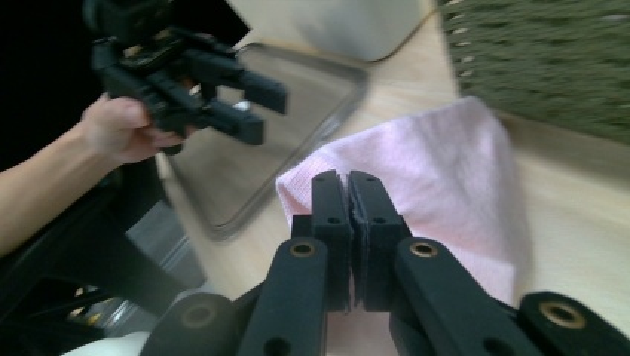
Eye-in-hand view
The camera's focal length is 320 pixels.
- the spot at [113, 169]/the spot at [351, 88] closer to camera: spot at [351, 88]
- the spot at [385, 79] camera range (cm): 28
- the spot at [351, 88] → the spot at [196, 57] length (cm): 13
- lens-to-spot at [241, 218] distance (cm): 27
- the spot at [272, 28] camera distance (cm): 41
